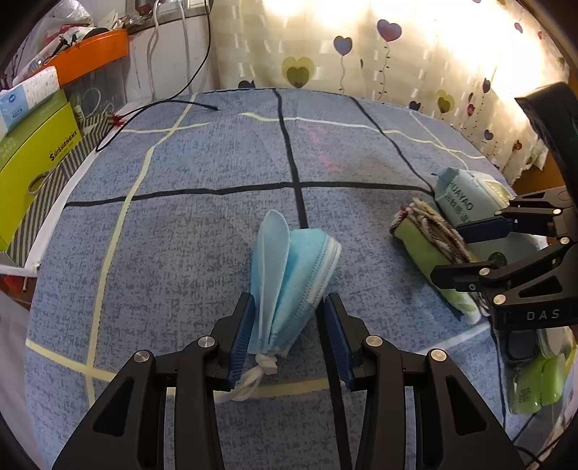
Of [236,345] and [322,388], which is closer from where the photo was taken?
[236,345]

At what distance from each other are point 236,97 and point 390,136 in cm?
27.2

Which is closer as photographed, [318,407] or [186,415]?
[186,415]

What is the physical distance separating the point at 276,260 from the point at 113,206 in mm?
177

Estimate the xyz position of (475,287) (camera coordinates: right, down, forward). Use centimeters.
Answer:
(11.7, 2.8, 9.9)

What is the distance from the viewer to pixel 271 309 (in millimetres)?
107

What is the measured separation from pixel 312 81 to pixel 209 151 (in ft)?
1.03

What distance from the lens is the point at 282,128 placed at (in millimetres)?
263

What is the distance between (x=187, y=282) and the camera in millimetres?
136

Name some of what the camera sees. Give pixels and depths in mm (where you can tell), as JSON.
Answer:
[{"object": "blue checked cloth", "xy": [202, 231], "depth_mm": 160}, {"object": "towel", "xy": [430, 250], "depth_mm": 141}, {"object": "orange bin", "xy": [94, 54]}, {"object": "smaller green pack", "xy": [538, 383]}, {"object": "heart curtain", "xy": [397, 54]}, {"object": "yellow-green box", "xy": [32, 159]}]

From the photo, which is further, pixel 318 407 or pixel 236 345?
pixel 318 407

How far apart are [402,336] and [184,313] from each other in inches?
5.66

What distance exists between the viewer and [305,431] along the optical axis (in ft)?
0.30

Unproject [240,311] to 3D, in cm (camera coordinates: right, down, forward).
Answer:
(-2.2, 3.2, 9.8)

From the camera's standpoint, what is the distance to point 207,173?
0.652 feet

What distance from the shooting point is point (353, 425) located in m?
0.09

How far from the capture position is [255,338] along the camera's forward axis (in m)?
0.10

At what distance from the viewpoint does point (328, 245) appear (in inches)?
5.40
